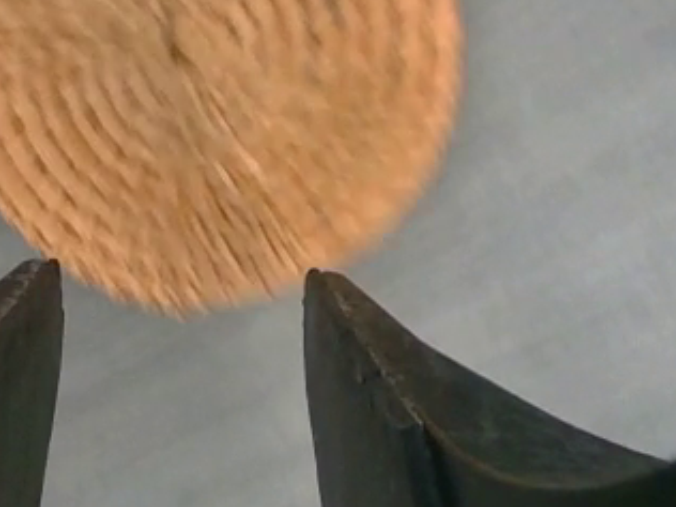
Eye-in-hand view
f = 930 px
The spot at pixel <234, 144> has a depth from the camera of 6.8 in.
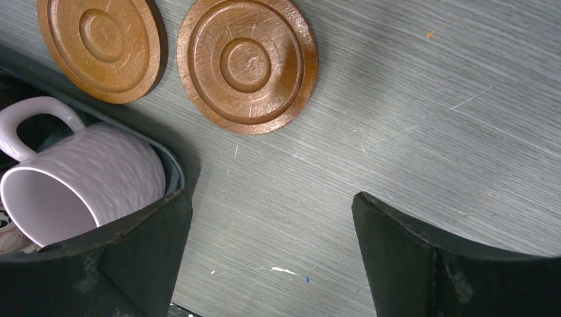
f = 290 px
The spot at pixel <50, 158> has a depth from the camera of 8.4 in.
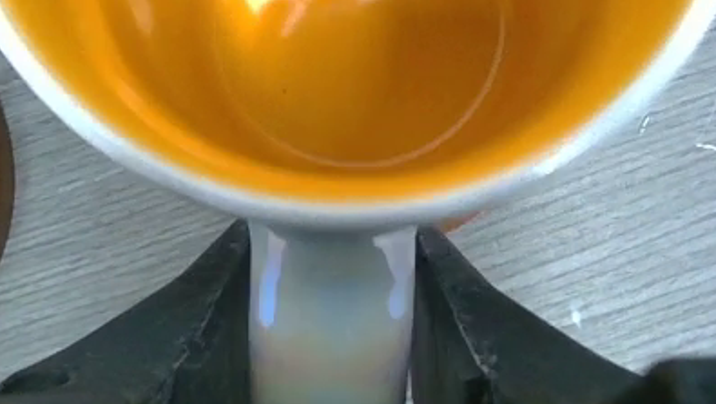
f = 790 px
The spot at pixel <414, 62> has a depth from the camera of 5.9 in.
